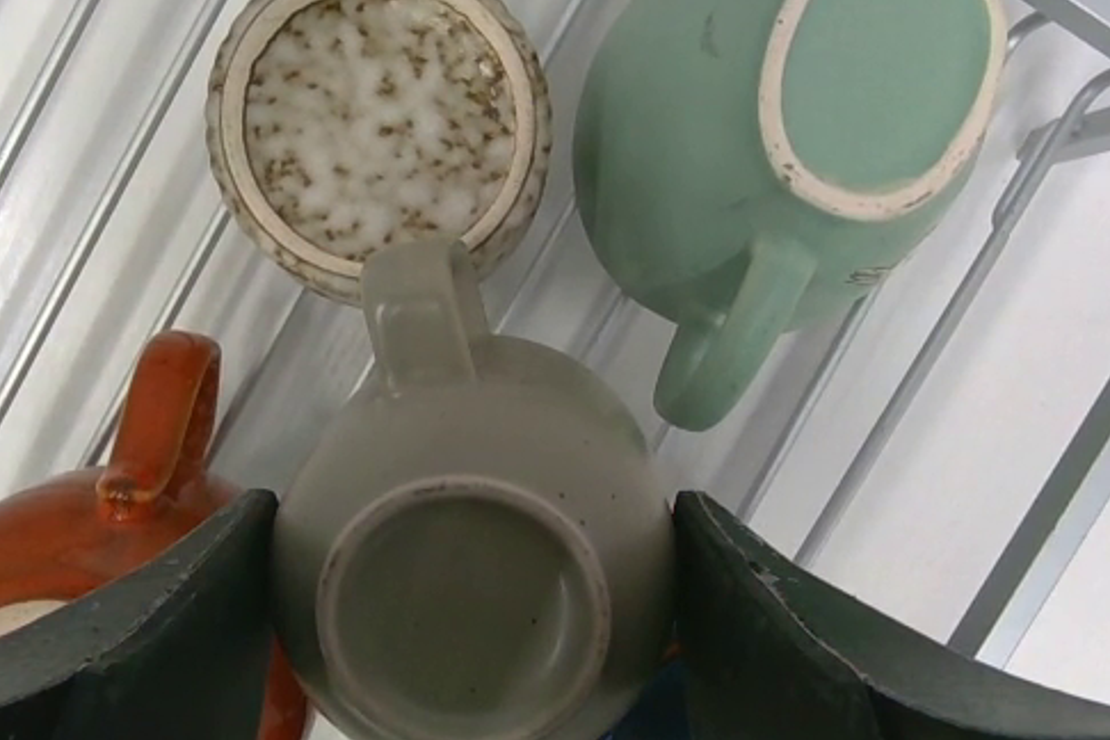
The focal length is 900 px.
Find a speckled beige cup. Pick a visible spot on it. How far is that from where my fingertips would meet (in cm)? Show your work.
Where the fingertips would meet: pixel (479, 508), depth ≈ 14.9 cm
Speckled beige cup: pixel (448, 151), depth ≈ 17.1 cm
Ahead = object depth - fingertip depth = 17.1 - 14.9 = 2.2 cm
Right of the fingertips ≈ -0.6 cm
Down from the fingertips ≈ -6.5 cm
Distance = sqrt(ahead^2 + right^2 + down^2) = sqrt(2.2^2 + (-0.6)^2 + (-6.5)^2) = 6.9 cm
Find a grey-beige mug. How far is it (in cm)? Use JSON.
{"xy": [473, 544], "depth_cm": 11.5}
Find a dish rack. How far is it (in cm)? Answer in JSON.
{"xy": [3, 7], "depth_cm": 23.7}
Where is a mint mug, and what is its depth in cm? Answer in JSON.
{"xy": [784, 106], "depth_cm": 15.1}
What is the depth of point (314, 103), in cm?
16.8
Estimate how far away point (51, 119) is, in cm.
24.1
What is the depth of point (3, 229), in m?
0.243
